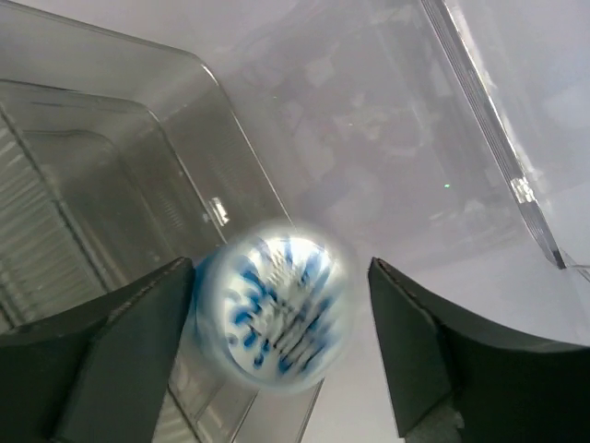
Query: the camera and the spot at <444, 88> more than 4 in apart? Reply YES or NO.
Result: YES
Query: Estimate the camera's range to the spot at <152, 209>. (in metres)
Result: The z-distance from the camera to the spot at <152, 209> is 0.271 m.
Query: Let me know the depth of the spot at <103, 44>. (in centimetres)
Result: The distance between the lens and the spot at <103, 44> is 19.3 cm.
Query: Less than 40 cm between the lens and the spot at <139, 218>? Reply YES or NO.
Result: YES
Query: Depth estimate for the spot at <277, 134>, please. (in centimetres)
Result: The spot at <277, 134> sits 26.6 cm from the camera.
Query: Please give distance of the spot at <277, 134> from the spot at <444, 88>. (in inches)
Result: A string stretched from the spot at <277, 134> to the spot at <444, 88> would measure 4.6 in.
